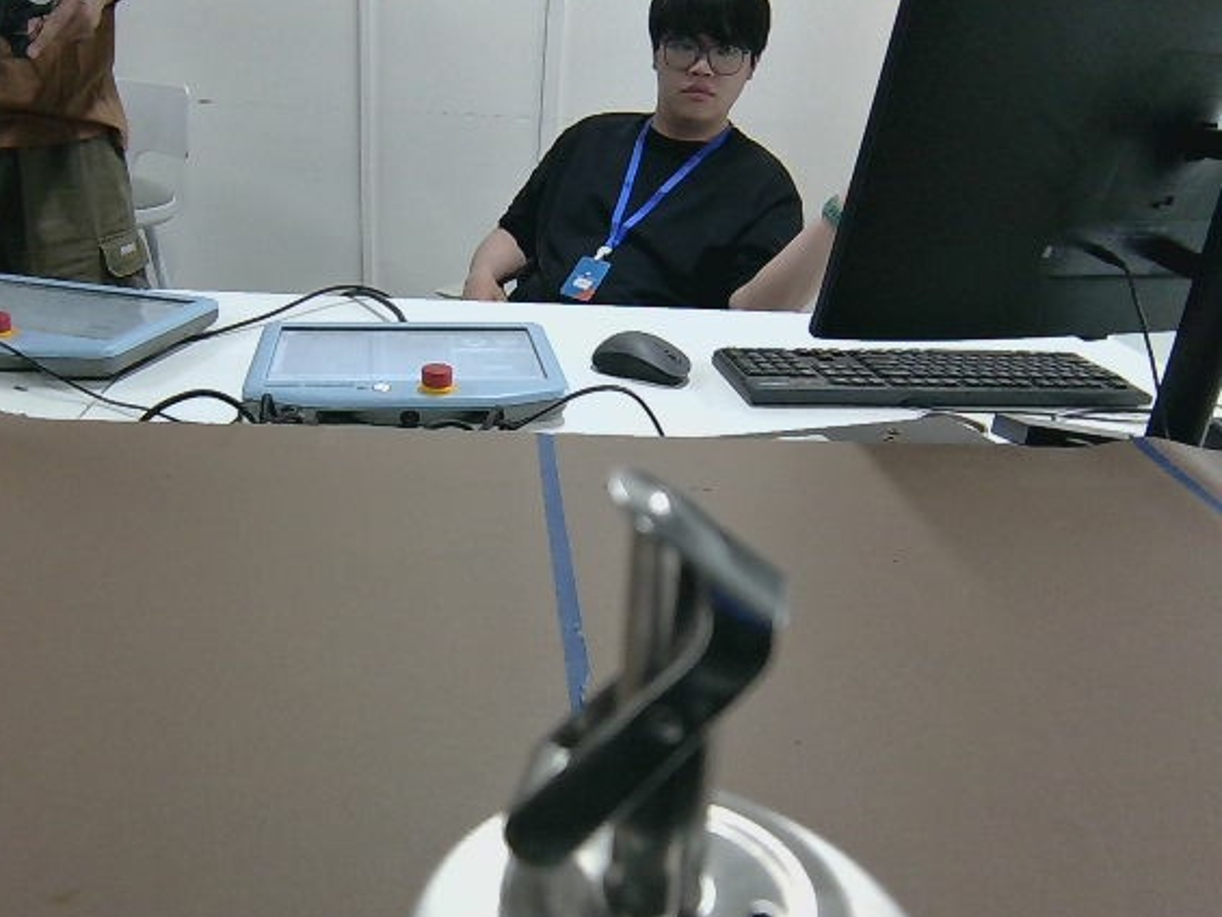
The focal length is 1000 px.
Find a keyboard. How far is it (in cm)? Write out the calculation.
Position in the image: (922, 377)
Edges: (723, 374), (1127, 383)
Size in pixels = √((1127 − 723)² + (383 − 374)²) = 404 px
True size ≈ 43.8 cm
Distance from the camera = focal length × true size / size in pixels = 1000 × 43.8 / 404 = 108.4 cm
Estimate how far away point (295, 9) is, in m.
2.249
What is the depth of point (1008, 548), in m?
0.538
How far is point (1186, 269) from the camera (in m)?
0.796
